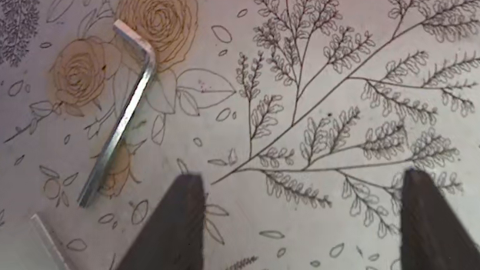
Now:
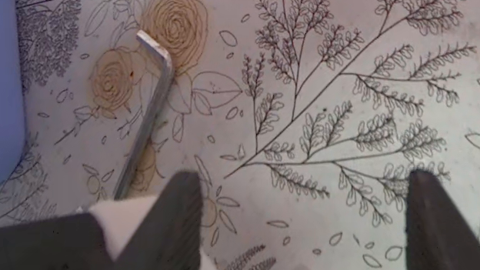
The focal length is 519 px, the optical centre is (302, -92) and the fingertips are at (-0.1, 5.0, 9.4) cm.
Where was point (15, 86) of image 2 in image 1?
out of view
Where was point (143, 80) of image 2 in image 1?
[118, 75]
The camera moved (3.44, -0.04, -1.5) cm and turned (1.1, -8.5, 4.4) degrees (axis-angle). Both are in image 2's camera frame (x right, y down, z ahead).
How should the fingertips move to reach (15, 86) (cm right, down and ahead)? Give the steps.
Same point in image 1: out of view, so can't triangulate
Depth by eye ≈ 26.4 cm
Right of the camera ≈ -14.6 cm
Down from the camera ≈ 8.5 cm
Offset = (right, down, depth) − fingertips = (-14.6, 8.5, 26.4) − (-0.1, 5.0, 9.4) = (-14.5, 3.5, 17.0) cm
Is that point where the fingertips would close? no
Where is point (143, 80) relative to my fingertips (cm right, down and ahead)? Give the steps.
Same point in image 1: (118, 75)
Lens distortion: small
Corrected for the turn = (118, 75) rotated by (-1.1, 8.5, -4.4) degrees = (213, 90)
Parallax in x = 213 − 143 = 70 px
Pixels from centre = 213 − 302 = -89 px
Depth = (focal length × move right − pixels from centre × move ahead) / parallax = (519 × 3.44 − (-89) × (-1.5)) / 70 = (1785.36 − 133.5) / 70 = 1651.86 / 70 = 23.6 cm
Right of the camera ≈ -7.3 cm
Down from the camera ≈ 7.4 cm
Offset = (right, down, depth) − fingertips = (-7.3, 7.4, 23.6) − (-0.1, 5.0, 9.4) = (-7.2, 2.4, 14.2) cm
Is that point where the fingertips would close? no
